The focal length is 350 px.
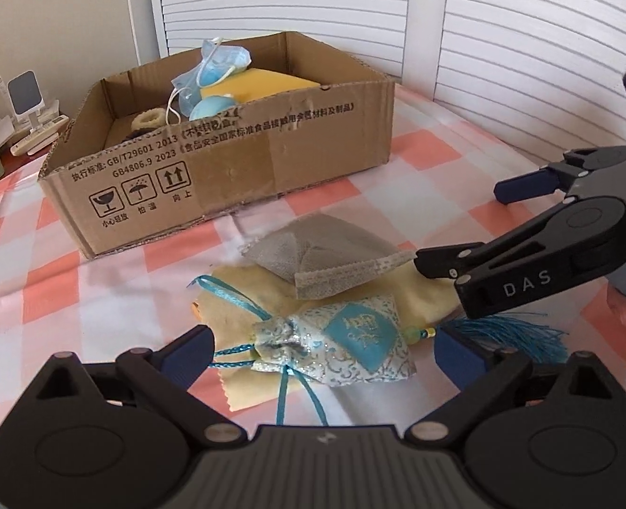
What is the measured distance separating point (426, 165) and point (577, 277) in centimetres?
19.5

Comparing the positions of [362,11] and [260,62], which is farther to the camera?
[362,11]

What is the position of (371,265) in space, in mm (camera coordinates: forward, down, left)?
(177, 6, -30)

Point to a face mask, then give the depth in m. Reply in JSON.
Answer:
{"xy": [212, 70], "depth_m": 0.323}

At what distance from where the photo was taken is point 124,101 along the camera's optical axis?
36.0 cm

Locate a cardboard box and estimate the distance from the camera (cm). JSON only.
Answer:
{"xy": [236, 165], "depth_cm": 22.4}

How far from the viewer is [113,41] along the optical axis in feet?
2.333

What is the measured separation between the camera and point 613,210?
10.6 cm

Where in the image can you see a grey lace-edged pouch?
[325, 259]

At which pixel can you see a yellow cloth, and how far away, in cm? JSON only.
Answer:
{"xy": [255, 288], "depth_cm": 18.3}

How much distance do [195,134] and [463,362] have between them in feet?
0.615

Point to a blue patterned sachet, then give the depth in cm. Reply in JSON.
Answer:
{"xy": [354, 347], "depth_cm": 14.9}

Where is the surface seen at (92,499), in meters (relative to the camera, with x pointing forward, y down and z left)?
(0.037, 0.039, 0.036)

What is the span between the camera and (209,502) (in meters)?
0.042

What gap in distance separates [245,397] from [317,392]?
3.3 centimetres

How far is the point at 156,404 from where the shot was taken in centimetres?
6.9

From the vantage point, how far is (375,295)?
179 mm

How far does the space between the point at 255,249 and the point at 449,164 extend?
18.8 centimetres

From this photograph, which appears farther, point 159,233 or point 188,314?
point 159,233

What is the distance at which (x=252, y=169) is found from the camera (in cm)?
23.1

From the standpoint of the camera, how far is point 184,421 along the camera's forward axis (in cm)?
6.4

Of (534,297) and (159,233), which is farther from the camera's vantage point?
(159,233)
